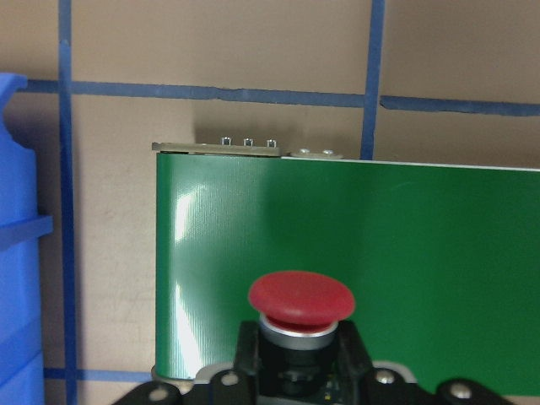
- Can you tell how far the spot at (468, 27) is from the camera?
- 29.9 cm or so.
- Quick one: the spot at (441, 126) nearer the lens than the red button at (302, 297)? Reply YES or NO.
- NO
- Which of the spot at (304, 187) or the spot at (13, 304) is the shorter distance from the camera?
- The nearer one is the spot at (304, 187).
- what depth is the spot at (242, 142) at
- 31.1 cm or so.
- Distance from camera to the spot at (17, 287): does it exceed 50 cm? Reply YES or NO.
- NO
